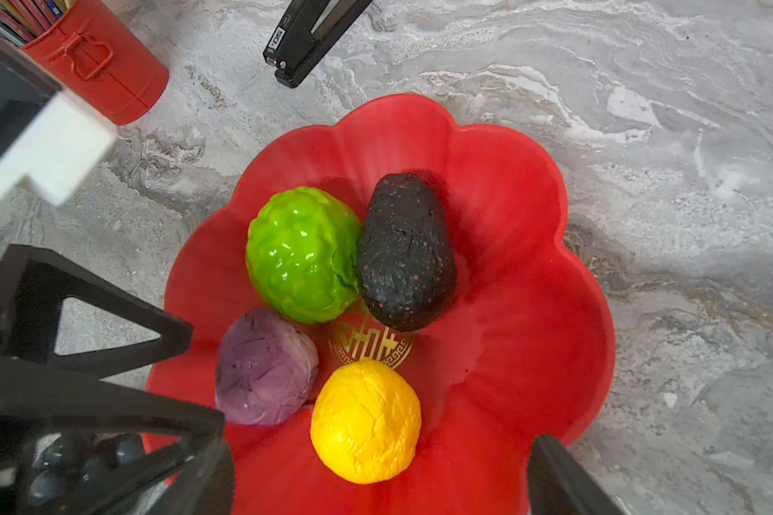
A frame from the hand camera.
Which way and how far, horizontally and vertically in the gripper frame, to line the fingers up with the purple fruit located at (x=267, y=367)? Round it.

You'd move 6 cm left and 8 cm down.

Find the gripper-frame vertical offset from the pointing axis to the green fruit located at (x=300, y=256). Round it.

Go 3 cm down.

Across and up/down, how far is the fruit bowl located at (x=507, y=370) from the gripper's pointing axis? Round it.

It's 7 cm right and 7 cm down in the gripper's frame.

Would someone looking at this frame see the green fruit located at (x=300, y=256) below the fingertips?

No.

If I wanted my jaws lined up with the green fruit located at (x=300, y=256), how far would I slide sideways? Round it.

Approximately 4 cm left.

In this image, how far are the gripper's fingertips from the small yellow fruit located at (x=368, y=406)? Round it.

Roughly 10 cm.

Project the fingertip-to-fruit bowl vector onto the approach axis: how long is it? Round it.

The fruit bowl is 10 cm ahead.

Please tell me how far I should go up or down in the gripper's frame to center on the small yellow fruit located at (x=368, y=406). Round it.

Shift 7 cm down.

